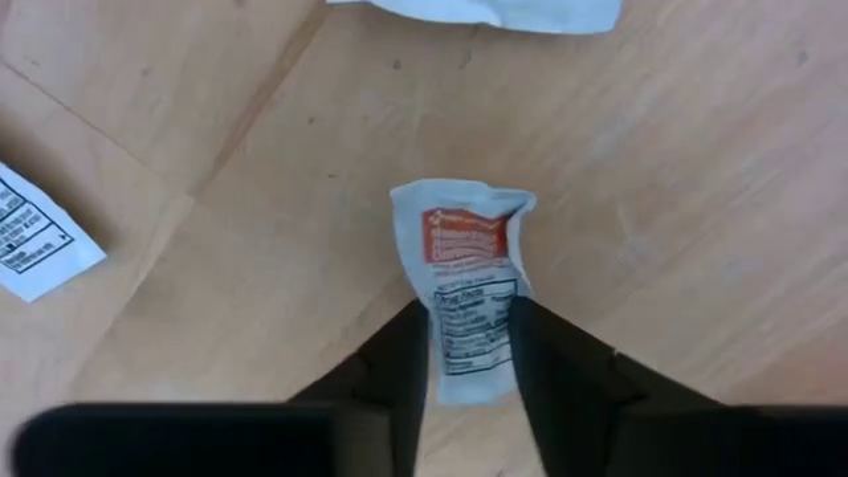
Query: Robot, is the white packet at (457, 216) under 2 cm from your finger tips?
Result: nope
